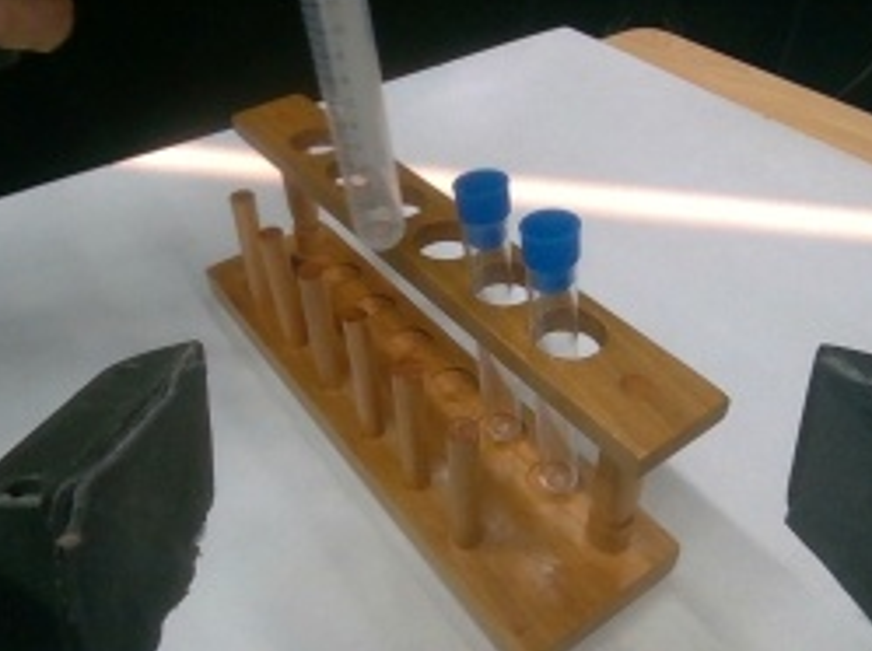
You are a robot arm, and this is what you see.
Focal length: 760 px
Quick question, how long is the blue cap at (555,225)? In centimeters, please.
Around 2.1 cm
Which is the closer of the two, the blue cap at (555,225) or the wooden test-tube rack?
The blue cap
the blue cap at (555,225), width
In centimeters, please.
Around 1.5 cm
